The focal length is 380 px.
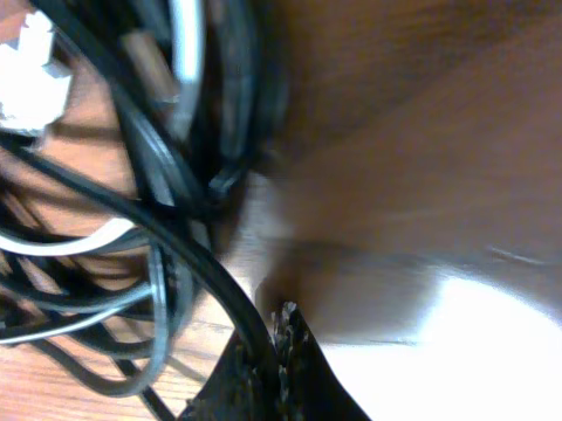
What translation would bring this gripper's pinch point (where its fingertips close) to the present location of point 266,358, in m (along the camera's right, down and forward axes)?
(0.002, -0.006, -0.021)

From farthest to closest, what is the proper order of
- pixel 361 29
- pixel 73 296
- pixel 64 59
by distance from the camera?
pixel 73 296, pixel 64 59, pixel 361 29

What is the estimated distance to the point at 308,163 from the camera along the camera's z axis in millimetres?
77

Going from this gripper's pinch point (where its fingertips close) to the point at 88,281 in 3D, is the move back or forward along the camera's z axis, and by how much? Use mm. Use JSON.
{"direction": "forward", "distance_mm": 22}

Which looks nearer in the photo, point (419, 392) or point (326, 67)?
point (326, 67)

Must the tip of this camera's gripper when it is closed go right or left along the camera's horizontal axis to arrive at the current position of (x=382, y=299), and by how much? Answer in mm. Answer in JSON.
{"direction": "right", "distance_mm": 27}

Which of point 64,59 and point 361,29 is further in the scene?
point 64,59

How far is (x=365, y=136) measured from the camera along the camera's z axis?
72mm

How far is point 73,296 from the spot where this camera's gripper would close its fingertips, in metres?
0.066

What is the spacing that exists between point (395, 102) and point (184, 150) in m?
0.043

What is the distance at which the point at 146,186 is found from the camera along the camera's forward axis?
85mm

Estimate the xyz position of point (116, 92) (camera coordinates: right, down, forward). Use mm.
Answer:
(-33, -24, 75)

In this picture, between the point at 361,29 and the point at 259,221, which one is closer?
the point at 361,29

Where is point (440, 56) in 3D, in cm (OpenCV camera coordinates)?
(2.6, -2.5, 6.3)

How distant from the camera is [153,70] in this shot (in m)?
0.075

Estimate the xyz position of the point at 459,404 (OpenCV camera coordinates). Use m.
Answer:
(0.042, 0.046, 0.091)

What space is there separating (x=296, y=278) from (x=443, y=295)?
0.104 ft

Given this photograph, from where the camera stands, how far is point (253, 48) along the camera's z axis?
70 mm

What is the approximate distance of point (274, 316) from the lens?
9.7cm

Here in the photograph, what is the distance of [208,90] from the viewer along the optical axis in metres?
0.078

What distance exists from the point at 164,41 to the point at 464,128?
5.8cm

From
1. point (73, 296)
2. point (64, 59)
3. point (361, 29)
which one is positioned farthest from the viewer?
point (73, 296)

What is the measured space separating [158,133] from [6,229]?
0.241 ft

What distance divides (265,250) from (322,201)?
19 millimetres

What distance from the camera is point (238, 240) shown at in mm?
91

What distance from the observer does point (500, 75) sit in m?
0.061

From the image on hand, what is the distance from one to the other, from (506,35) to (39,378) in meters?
0.192
